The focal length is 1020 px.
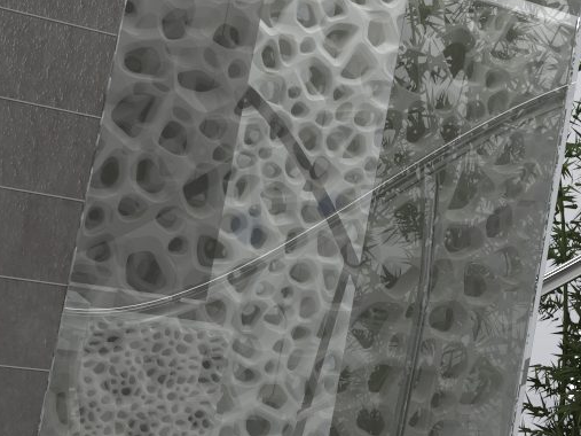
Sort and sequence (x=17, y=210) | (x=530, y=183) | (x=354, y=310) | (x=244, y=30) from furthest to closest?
(x=530, y=183) > (x=354, y=310) > (x=244, y=30) > (x=17, y=210)

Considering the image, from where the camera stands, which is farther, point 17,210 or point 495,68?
point 495,68

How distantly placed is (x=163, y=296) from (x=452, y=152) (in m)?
0.59

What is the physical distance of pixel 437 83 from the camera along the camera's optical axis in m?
1.83

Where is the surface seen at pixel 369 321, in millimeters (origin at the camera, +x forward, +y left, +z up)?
(1818, -141, -184)

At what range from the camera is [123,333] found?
1.66 metres

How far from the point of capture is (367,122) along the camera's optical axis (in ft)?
5.87

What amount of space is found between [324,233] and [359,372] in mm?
257

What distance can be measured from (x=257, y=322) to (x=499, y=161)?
0.55 meters

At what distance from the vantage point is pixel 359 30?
1.77 metres

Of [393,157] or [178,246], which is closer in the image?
[178,246]

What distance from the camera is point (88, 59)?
63.2 inches

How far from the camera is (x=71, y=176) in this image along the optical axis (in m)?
1.61

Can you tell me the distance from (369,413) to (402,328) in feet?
0.53

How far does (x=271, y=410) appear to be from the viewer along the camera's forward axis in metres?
1.76

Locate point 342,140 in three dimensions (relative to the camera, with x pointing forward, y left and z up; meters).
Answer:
(1.77, -0.09, 0.14)

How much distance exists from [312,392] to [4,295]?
0.55 meters

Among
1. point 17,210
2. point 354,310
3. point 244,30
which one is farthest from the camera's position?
point 354,310

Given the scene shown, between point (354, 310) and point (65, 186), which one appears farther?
point (354, 310)

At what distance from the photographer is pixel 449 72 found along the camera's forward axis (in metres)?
1.84

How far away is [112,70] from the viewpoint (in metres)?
1.62

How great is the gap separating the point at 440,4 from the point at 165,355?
0.79m

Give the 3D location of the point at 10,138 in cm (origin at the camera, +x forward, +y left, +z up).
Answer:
(157, 43, 12)
